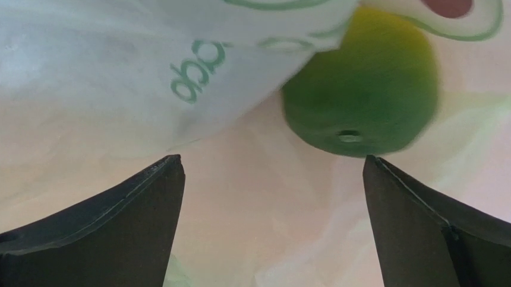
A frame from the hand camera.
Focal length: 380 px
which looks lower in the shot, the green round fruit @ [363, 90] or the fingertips The fingertips are lower in the shot.
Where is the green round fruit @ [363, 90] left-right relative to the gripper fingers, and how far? 3.8 centimetres to the right to line up with the green round fruit @ [363, 90].
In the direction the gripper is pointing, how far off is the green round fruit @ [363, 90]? The green round fruit @ [363, 90]: 3.9 centimetres.
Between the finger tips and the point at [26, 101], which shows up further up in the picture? The point at [26, 101] is further up in the picture.
